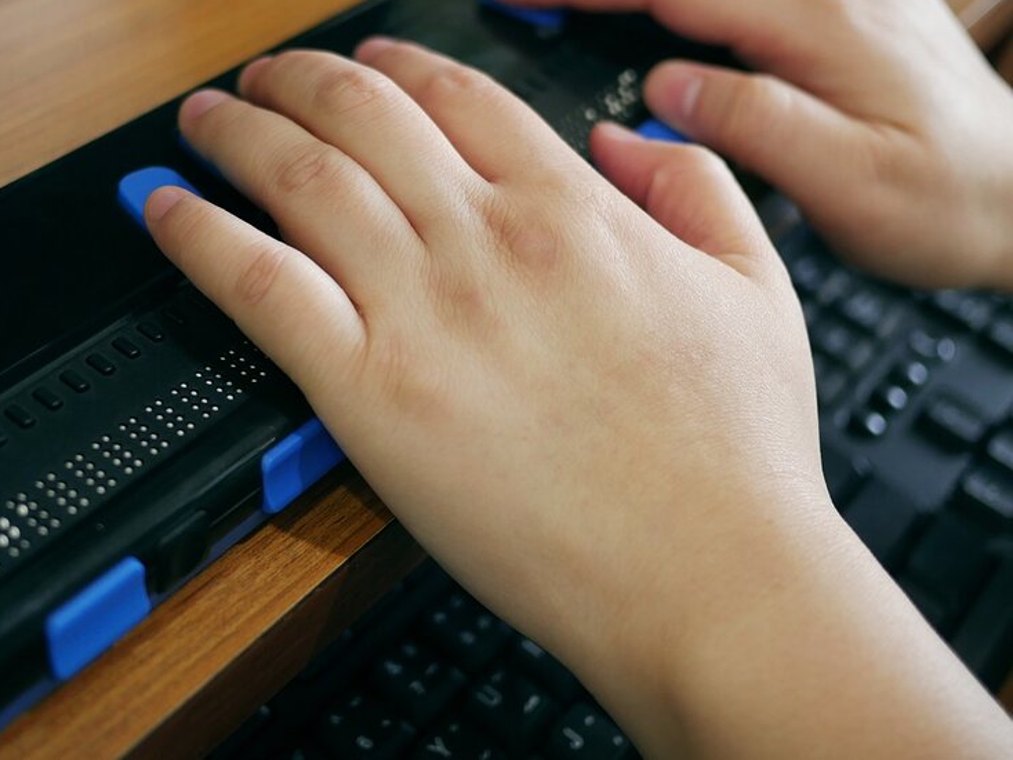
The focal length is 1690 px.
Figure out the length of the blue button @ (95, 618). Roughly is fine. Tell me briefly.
The longest visible dimension of the blue button @ (95, 618) is 1 in.

